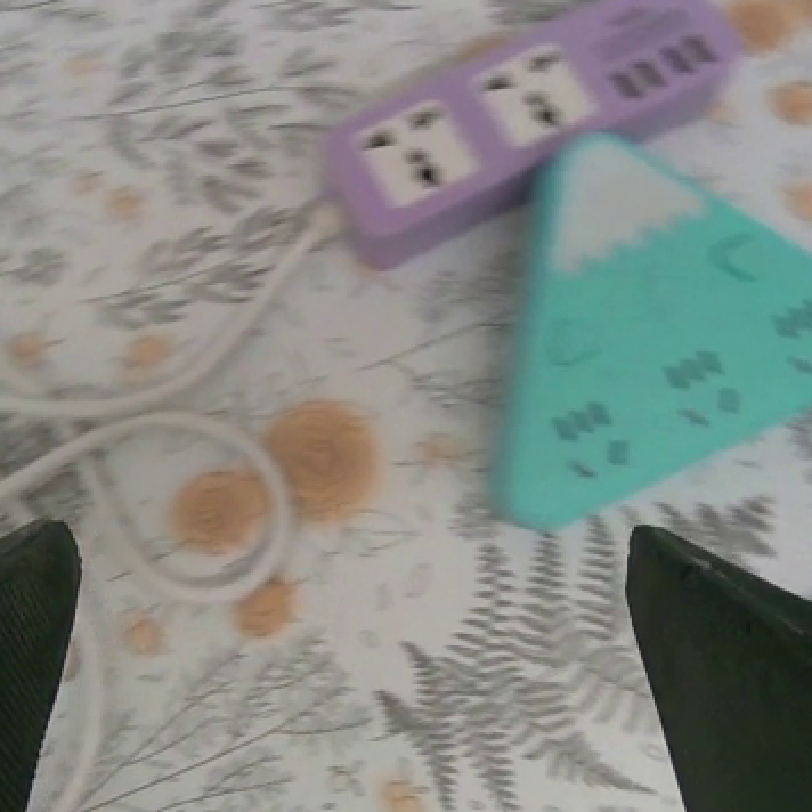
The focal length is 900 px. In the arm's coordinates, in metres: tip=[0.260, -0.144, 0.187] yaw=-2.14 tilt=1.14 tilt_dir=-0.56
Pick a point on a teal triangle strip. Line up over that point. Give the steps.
Teal triangle strip: pixel (658, 345)
Spot straight below the gripper: (362, 614)
Gap right in the image ~ 0.101 m
Gap up in the image ~ 0.086 m
Image right, in the arm's axes = (cos(yaw), sin(yaw)) = (cos(-2.14), sin(-2.14)) = (-0.539, -0.842)
Image up, in the arm's axes = (-sin(yaw), cos(yaw)) = (0.842, -0.539)
Move = gap right * image right + gap up * image up = 0.101 * (-0.539, -0.842) + 0.086 * (0.842, -0.539) = (0.018, -0.131) m
Goal = tip + move = (0.260, -0.144) + (0.018, -0.131) = (0.278, -0.275) m
Distance to move = sqrt(0.018**2 + (-0.131)**2) = 0.132 m
Lined up before the move (within 0.02 m)? 0.132 >= 0.02, so no
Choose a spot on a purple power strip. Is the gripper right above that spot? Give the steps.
Purple power strip: pixel (530, 106)
Spot straight below the gripper: (362, 614)
Gap right in the image ~ 0.063 m
Gap up in the image ~ 0.179 m
Image right, in the arm's axes = (cos(yaw), sin(yaw)) = (cos(-2.14), sin(-2.14)) = (-0.539, -0.842)
Image up, in the arm's axes = (-sin(yaw), cos(yaw)) = (0.842, -0.539)
Move = gap right * image right + gap up * image up = 0.063 * (-0.539, -0.842) + 0.179 * (0.842, -0.539) = (0.117, -0.150) m
Goal = tip + move = (0.260, -0.144) + (0.117, -0.150) = (0.377, -0.294) m
Distance to move = sqrt(0.117**2 + (-0.150)**2) = 0.190 m
Lined up (within 0.02 m)? 0.190 >= 0.02, so no
